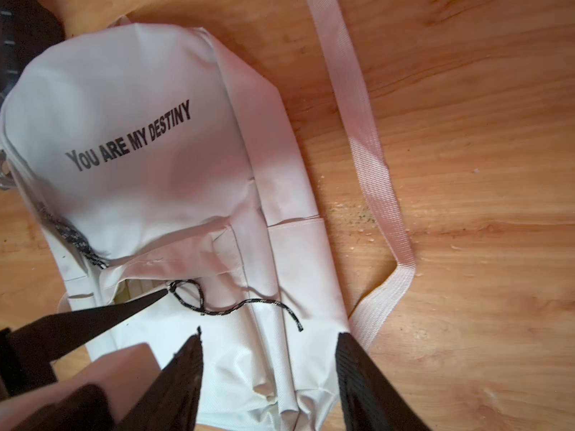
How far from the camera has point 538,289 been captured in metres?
0.200

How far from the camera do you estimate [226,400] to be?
23.2 centimetres

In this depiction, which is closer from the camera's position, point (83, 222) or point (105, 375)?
point (105, 375)

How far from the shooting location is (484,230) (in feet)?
0.676

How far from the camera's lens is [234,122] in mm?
226

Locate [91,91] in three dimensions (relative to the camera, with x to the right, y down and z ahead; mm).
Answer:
(-204, -121, 232)

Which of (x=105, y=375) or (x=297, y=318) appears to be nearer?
(x=105, y=375)

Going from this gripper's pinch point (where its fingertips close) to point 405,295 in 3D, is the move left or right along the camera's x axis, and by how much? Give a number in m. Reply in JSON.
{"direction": "right", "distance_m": 0.113}

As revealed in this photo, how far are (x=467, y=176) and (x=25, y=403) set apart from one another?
0.885 feet

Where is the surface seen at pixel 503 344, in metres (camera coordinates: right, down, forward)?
(0.172, 0.096, 0.210)

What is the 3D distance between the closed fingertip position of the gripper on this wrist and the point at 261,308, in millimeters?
138

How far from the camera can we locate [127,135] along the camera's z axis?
248 millimetres

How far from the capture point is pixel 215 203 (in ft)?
0.785

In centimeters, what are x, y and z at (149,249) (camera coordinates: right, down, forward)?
(-16.2, 3.7, 27.2)

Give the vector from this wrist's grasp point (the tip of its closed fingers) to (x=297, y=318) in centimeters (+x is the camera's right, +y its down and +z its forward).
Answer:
(1.5, 3.7, 12.1)

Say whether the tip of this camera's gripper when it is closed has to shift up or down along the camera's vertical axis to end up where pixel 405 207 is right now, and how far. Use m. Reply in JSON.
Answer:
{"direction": "up", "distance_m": 0.055}

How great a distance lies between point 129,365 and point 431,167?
0.234m

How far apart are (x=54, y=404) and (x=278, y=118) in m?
0.215

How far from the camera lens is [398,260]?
0.220 meters

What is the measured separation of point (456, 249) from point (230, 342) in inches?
8.28

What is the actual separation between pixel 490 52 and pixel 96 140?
37.1 centimetres

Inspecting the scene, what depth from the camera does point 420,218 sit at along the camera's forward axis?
21.8cm

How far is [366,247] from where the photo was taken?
23.2 cm

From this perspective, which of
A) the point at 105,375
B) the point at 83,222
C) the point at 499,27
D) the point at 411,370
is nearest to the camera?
the point at 105,375

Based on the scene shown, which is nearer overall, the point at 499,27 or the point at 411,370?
the point at 499,27

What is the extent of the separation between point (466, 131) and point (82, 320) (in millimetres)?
294

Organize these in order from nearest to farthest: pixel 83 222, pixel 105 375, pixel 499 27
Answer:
pixel 105 375 < pixel 499 27 < pixel 83 222
